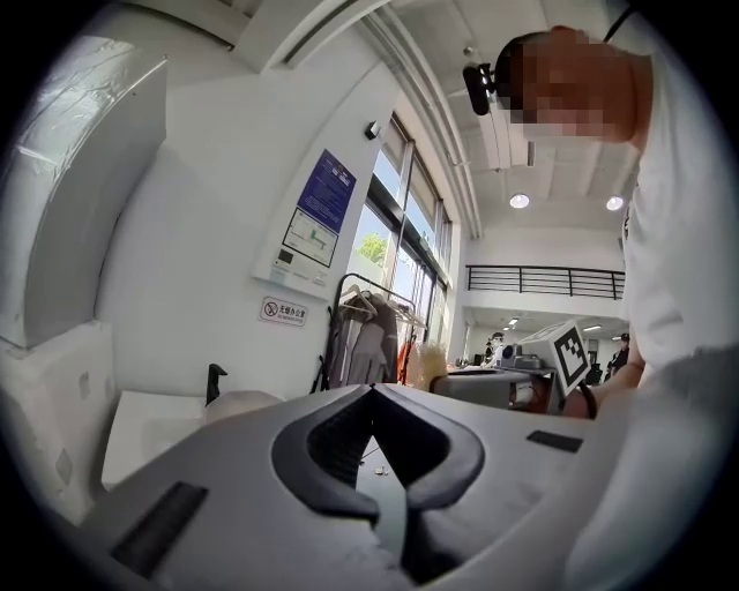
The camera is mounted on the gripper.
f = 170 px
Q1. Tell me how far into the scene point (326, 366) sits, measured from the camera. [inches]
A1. 37.5 in

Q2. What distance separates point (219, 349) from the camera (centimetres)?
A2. 57.0 cm

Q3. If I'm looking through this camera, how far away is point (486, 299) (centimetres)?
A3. 404.1 cm

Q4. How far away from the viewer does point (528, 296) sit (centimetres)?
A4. 341.1 cm

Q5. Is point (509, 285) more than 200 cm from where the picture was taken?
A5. Yes

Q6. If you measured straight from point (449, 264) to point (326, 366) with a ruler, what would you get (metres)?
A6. 3.868 m

